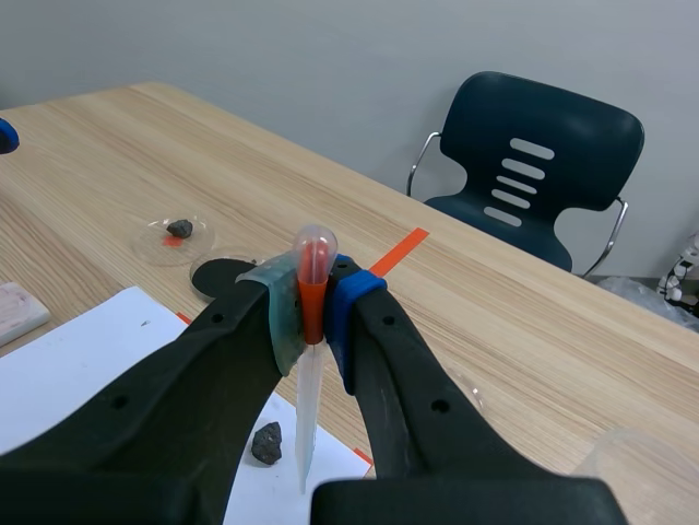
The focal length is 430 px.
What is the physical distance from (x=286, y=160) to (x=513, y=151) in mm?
658

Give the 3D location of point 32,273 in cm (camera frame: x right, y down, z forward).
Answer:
(-33.5, 1.4, 43.5)

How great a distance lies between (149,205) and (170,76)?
0.725m

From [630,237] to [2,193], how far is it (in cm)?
181.8

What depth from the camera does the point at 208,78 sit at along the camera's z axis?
1126 millimetres

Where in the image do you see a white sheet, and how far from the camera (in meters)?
(98, 372), 0.364 meters

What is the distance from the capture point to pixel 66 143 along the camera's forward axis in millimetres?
637

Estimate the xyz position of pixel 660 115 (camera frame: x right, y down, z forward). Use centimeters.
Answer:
(89.1, -42.4, 123.5)

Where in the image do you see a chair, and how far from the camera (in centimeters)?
[532,164], 108.4 centimeters

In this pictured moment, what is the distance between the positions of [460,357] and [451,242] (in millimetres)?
197

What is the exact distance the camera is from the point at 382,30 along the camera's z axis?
1.064 m

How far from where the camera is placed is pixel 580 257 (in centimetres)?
162.7

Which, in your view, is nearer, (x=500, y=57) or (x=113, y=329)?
(x=113, y=329)

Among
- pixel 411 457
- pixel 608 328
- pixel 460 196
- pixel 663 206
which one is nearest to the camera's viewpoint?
pixel 411 457

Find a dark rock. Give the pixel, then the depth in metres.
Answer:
(267, 442), 0.322 metres

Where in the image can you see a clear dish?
(173, 235)

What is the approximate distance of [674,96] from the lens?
1193 mm

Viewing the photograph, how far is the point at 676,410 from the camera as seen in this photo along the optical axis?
0.422m

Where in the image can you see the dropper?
(307, 410)

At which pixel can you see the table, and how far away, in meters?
[524,317], 0.494 meters

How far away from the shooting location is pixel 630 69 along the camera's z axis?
113.7cm

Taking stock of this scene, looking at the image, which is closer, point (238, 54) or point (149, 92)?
point (149, 92)

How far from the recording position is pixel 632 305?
538mm
